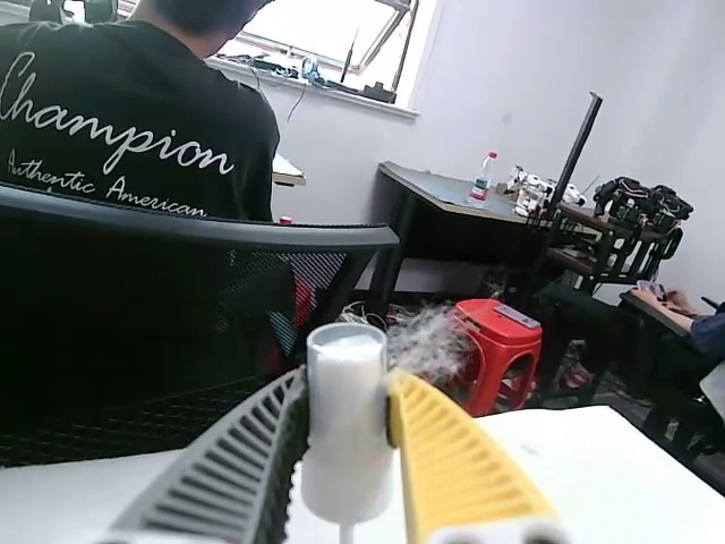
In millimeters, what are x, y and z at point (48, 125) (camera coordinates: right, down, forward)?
(-397, -186, 644)

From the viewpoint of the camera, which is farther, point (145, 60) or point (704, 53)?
point (704, 53)

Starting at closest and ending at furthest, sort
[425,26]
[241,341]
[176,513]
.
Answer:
[176,513] < [241,341] < [425,26]

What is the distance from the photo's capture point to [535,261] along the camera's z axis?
84.23 inches

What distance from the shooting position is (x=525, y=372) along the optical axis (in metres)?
1.761

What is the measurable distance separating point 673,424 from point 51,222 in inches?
71.68

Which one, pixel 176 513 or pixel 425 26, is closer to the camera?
pixel 176 513

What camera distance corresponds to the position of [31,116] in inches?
25.29

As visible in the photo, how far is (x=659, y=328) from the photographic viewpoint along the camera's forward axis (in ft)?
5.148

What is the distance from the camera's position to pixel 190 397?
0.616m

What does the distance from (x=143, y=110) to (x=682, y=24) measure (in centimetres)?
299.7

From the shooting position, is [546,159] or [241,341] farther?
[546,159]

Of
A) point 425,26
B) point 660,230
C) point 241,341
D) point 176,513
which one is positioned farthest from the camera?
point 425,26

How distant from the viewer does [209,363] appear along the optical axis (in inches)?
23.21

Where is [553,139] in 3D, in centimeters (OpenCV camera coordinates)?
(98.5, -69.2, 265.7)

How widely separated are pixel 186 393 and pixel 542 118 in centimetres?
245.4

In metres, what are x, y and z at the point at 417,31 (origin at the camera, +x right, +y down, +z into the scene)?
(0.236, -1.059, 2.241)

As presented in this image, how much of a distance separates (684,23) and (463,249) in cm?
167.8

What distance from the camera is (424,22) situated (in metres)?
2.207

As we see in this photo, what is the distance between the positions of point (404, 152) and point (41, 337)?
2040mm

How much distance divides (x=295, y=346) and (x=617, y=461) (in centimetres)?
38.8

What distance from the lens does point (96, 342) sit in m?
0.509

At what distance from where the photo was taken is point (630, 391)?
1.703 meters
